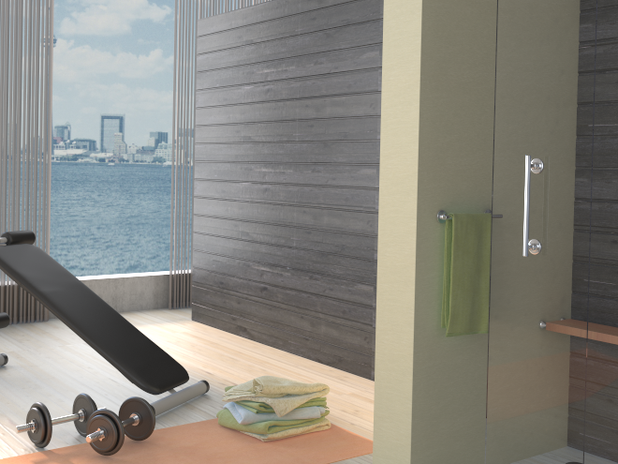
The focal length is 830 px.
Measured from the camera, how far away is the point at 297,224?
194 inches

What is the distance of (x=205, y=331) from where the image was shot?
222 inches

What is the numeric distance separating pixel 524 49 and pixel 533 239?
0.57m

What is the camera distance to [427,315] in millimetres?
2896

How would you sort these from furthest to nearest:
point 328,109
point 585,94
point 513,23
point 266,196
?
point 266,196
point 328,109
point 513,23
point 585,94

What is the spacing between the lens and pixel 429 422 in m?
2.94

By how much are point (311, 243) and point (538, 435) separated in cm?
249

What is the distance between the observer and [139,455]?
324 centimetres

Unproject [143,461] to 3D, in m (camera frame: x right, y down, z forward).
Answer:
(-0.62, 0.85, 3.17)

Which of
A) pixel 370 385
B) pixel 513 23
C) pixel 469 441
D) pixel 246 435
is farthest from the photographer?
pixel 370 385

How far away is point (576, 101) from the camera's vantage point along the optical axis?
2.33m

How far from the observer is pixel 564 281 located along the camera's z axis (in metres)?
2.39

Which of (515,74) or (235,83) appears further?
(235,83)

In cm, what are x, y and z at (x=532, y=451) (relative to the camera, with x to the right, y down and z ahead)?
(67, 65, 250)

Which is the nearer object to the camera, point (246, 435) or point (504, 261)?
point (504, 261)

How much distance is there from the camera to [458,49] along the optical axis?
9.50 ft

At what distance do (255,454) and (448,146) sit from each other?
140 cm

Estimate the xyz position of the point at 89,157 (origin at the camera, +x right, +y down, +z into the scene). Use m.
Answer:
(-9.04, -3.10, 34.32)

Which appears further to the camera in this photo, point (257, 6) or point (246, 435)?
point (257, 6)

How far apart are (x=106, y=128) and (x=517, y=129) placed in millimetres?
33253

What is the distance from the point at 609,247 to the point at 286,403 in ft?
5.34

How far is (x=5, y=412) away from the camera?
375 centimetres

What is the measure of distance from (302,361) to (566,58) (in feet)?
9.43
